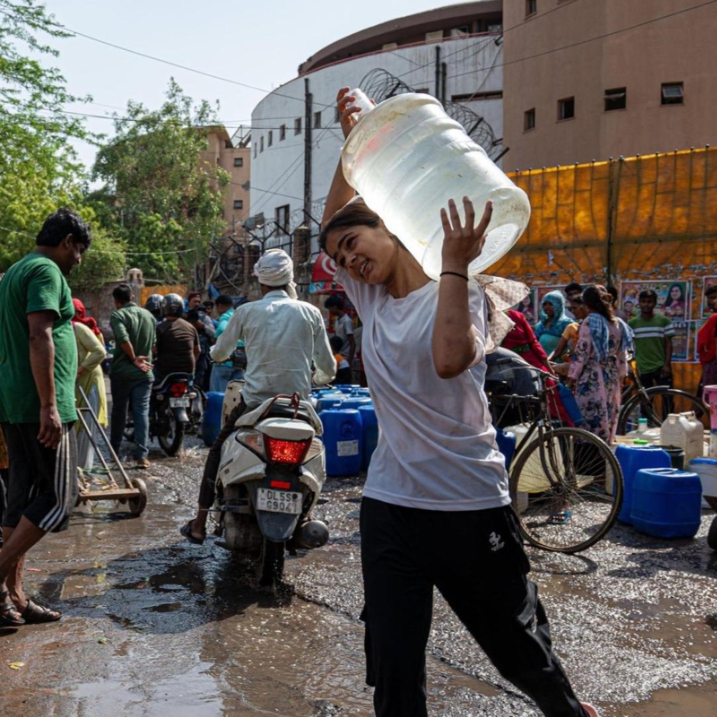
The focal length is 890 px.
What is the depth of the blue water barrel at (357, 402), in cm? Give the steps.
Edge pixels: (340, 404), (371, 402)
True span ≈ 33.0 cm
Apparent span = √((371 - 340)² + (404 - 402)²) = 31 px
Depth = focal length · true span / apparent span = 890 · 33.0 / 31 = 947.4 cm
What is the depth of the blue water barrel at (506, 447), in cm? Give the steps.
Edge pixels: (508, 431), (506, 469)
True span ≈ 29.9 cm
Apparent span = √((508 - 506)² + (469 - 431)²) = 38 px
Depth = focal length · true span / apparent span = 890 · 29.9 / 38 = 700.3 cm
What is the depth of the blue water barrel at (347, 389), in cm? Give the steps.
Edge pixels: (334, 387), (363, 390)
True span ≈ 34.7 cm
Apparent span = √((363 - 334)² + (390 - 387)²) = 29 px
Depth = focal length · true span / apparent span = 890 · 34.7 / 29 = 1064.9 cm
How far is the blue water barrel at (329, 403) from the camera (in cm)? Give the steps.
Edge pixels: (316, 405), (346, 396)
True span ≈ 33.2 cm
Apparent span = √((346 - 316)² + (405 - 396)²) = 31 px
Depth = focal length · true span / apparent span = 890 · 33.2 / 31 = 953.2 cm
